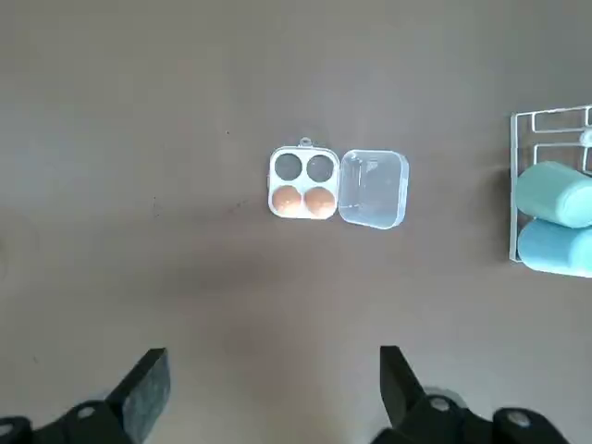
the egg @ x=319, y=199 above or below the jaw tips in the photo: Above.
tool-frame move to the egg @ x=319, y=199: Right 39 millimeters, up 48 millimeters, forward 362 millimeters.
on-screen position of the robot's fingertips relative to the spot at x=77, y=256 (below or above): Below.
